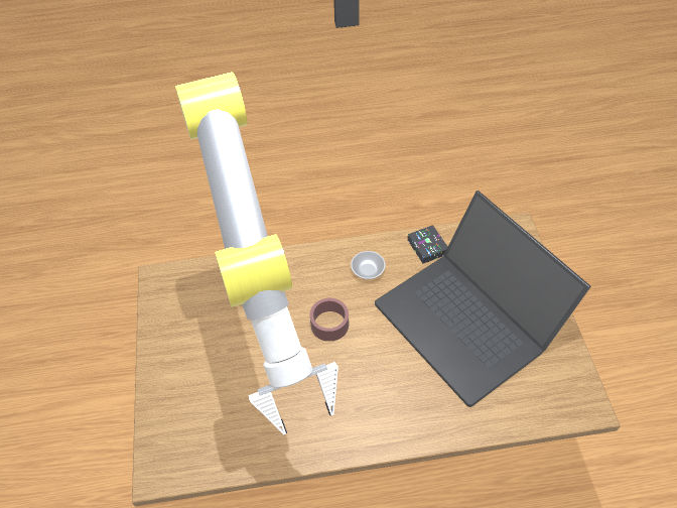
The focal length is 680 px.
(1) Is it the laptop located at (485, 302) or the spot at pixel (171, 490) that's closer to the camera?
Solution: That's the spot at pixel (171, 490).
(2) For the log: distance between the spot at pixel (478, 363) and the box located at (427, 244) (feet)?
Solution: Roughly 1.1 ft.
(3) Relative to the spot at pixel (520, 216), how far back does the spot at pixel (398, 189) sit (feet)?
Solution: The spot at pixel (398, 189) sits 3.0 ft further back.
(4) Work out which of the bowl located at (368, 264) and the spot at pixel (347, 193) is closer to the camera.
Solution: Closer: the bowl located at (368, 264)
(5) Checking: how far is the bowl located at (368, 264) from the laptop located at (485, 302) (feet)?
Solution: ~1.0 ft
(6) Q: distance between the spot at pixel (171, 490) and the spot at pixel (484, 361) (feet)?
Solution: Around 2.5 ft, point to point.
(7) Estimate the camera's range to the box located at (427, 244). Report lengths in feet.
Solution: I'd estimate 5.8 ft.
